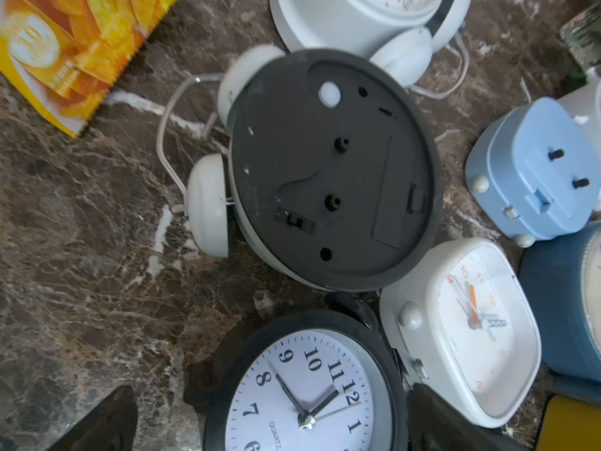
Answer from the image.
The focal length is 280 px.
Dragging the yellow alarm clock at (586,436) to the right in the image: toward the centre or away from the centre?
away from the centre
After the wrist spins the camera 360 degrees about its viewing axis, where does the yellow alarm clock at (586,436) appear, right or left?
right
